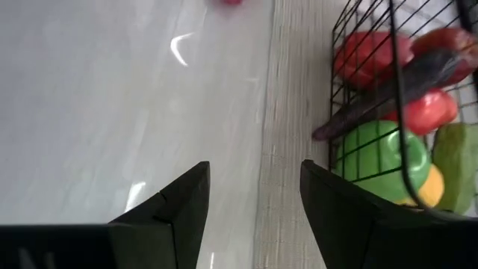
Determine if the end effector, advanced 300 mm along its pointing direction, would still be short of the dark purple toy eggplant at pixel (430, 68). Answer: nope
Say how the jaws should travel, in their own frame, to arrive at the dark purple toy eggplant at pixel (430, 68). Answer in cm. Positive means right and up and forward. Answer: 18.1, 3.4, 15.1
